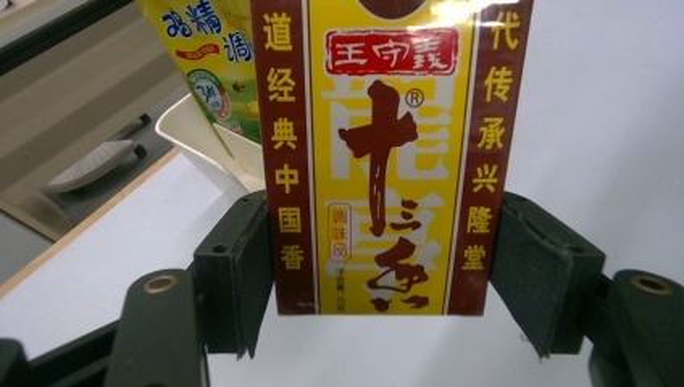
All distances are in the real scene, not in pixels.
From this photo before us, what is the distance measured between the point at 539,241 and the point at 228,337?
0.205 ft

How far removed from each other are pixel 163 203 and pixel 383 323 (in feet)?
0.880

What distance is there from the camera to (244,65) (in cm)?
24.2

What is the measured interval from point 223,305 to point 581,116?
11.90 inches

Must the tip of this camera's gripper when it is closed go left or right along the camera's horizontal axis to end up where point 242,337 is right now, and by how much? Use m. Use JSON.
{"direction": "left", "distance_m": 0.028}

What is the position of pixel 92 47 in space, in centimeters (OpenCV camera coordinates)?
(-80.7, -47.3, 112.1)

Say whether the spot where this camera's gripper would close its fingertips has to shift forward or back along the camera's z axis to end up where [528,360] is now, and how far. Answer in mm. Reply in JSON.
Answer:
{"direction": "forward", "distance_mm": 63}

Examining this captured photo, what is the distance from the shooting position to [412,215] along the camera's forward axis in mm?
81

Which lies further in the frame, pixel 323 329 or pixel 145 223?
pixel 145 223

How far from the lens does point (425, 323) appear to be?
0.205 metres

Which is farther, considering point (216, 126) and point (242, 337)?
point (216, 126)

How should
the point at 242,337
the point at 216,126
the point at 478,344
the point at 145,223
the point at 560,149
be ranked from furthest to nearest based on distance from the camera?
the point at 145,223 > the point at 216,126 > the point at 560,149 > the point at 478,344 > the point at 242,337

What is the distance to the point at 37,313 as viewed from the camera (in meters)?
0.313

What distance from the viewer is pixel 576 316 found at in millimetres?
64

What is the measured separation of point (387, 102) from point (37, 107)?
1393 millimetres

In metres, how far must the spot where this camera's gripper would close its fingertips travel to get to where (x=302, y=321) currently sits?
0.143

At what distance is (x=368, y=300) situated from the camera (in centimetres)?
8.6

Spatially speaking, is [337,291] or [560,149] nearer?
[337,291]

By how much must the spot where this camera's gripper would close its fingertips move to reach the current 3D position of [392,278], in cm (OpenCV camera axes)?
(0.2, 1.3, -2.9)

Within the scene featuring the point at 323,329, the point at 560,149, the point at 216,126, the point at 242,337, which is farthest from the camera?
the point at 216,126

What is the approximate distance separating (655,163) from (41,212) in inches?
66.59

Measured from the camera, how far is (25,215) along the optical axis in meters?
1.115

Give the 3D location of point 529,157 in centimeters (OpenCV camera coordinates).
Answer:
(13.9, -2.7, 25.9)

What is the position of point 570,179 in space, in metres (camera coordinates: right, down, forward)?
(0.155, -0.010, 0.236)

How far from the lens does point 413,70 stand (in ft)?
0.238

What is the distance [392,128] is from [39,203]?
1.730 metres

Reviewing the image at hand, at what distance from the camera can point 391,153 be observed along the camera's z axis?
0.256ft
